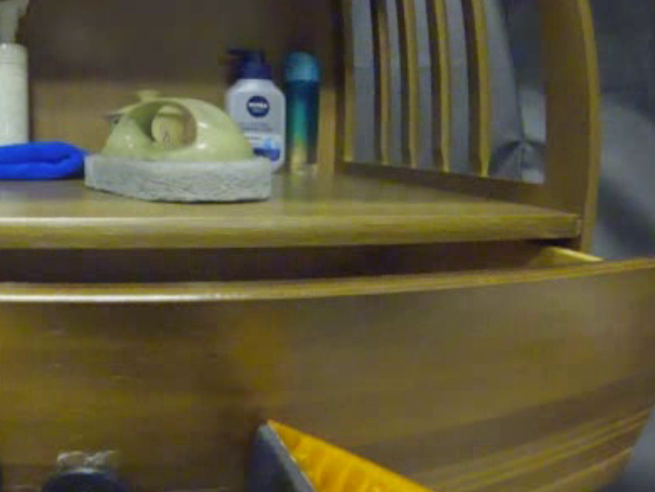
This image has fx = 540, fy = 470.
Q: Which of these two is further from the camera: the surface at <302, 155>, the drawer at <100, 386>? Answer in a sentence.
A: Seen from the camera, of the surface at <302, 155> and the drawer at <100, 386> the further one is the surface at <302, 155>.
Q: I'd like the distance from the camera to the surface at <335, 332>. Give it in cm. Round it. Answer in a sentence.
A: The surface at <335, 332> sits 15 centimetres from the camera.
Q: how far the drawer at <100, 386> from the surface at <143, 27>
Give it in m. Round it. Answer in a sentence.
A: A straight line from the drawer at <100, 386> to the surface at <143, 27> would be 0.49 metres long.
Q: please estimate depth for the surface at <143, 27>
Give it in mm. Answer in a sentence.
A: The distance between the lens and the surface at <143, 27> is 496 millimetres.
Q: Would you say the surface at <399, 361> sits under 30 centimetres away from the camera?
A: Yep
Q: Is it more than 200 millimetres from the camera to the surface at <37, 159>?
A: Yep
